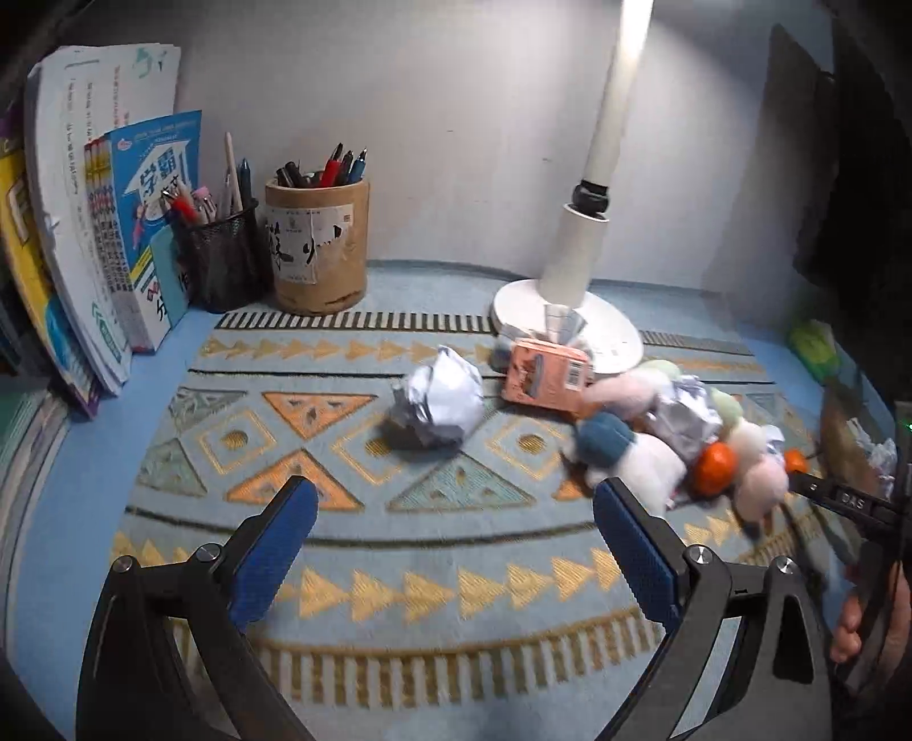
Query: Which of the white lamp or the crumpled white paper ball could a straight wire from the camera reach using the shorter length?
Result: The crumpled white paper ball
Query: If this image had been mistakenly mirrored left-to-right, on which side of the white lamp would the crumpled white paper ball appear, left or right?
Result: Right
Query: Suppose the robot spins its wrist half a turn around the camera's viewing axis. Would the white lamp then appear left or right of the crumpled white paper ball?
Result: Left
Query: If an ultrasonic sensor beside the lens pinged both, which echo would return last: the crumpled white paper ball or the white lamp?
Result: The white lamp
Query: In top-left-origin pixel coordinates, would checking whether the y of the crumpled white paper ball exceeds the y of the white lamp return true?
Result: Yes
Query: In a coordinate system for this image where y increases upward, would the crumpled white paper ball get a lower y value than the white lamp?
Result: Yes
